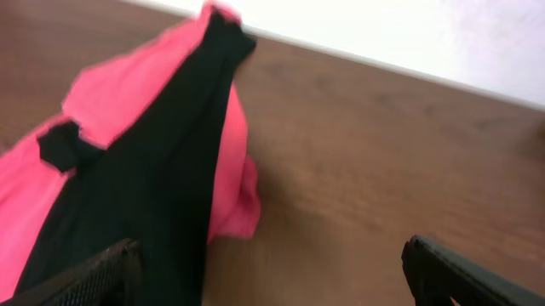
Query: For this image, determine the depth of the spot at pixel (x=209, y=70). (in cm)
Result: About 38.8cm.
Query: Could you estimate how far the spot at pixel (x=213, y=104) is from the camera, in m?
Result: About 0.371m.
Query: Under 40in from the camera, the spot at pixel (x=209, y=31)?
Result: Yep.
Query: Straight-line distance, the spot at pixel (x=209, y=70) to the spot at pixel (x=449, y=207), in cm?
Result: About 39.0cm.
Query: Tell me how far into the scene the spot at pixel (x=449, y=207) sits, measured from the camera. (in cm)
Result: About 38.8cm.
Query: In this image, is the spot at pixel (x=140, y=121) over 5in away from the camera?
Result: Yep.
